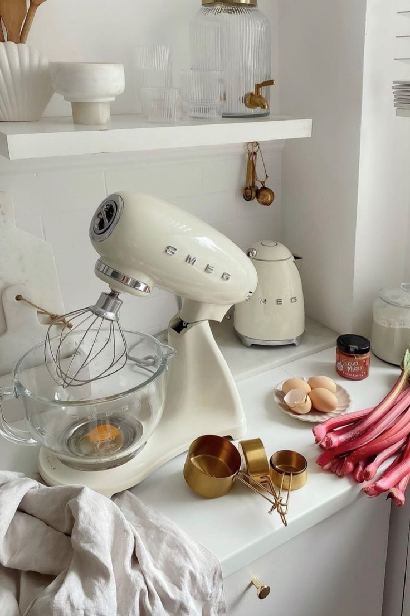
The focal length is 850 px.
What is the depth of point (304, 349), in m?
1.910
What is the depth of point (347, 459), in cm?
150.1
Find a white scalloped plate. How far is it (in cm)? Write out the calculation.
Position in the image: (313, 412)
Endpoints: (274, 400), (350, 407)
Size in the image = √((350 − 274)² + (407 − 400)²) = 76 px
Actual size ≈ 14.9 cm
Depth = focal length × actual size ÷ size in the image = 850 × 14.9 ÷ 76 = 166.6 cm
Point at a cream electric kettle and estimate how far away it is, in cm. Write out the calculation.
Position in the image: (272, 299)
Endpoints: (269, 345), (277, 241)
Size in the image = √((277 − 269)² + (345 − 241)²) = 104 px
Actual size ≈ 22.6 cm
Depth = focal length × actual size ÷ size in the image = 850 × 22.6 ÷ 104 = 184.7 cm
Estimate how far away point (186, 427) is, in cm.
154.4
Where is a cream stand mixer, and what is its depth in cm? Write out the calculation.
Position in the image: (198, 360)
Endpoints: (144, 478), (173, 207)
Size in the image = √((173 − 144)² + (478 − 207)²) = 273 px
Actual size ≈ 46.4 cm
Depth = focal length × actual size ÷ size in the image = 850 × 46.4 ÷ 273 = 144.5 cm
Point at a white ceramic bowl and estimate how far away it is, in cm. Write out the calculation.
Position in the image: (88, 88)
Endpoints: (51, 71), (114, 100)
Size in the image = √((114 − 51)² + (100 − 71)²) = 69 px
Actual size ≈ 11.8 cm
Depth = focal length × actual size ÷ size in the image = 850 × 11.8 ÷ 69 = 145.4 cm
